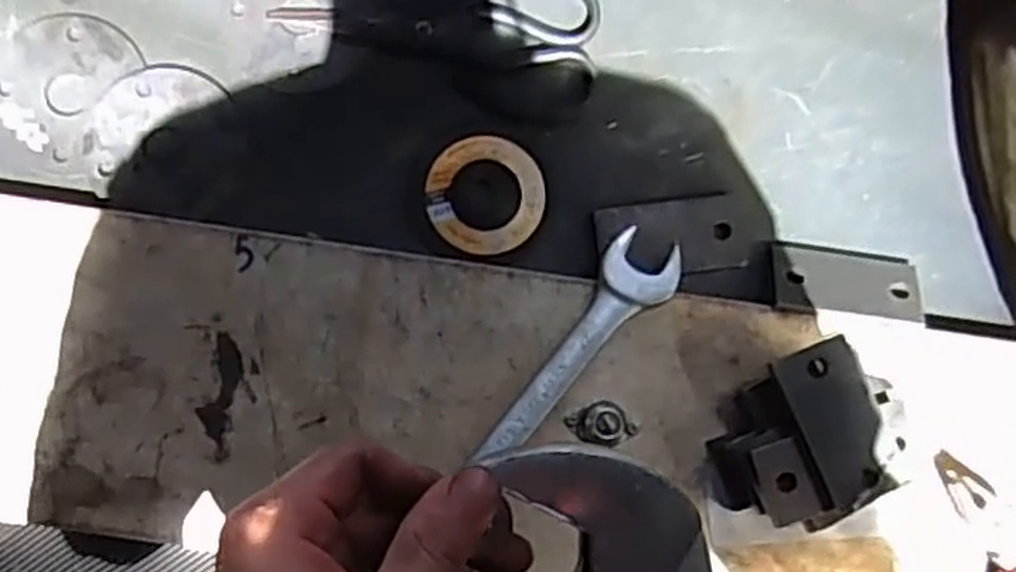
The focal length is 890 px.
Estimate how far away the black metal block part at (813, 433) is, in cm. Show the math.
Edges: (818, 341), (818, 530)
True span: about 11.7 cm
Span in the image = 530 - 341 = 189 px
Distance = focal length * true span / span in the image = 890 * 11.7 / 189 = 55.1 cm
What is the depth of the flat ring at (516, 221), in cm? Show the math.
Edges: (485, 134), (485, 258)
True span: about 8.5 cm
Span in the image = 258 - 134 = 124 px
Distance = focal length * true span / span in the image = 890 * 8.5 / 124 = 61.0 cm
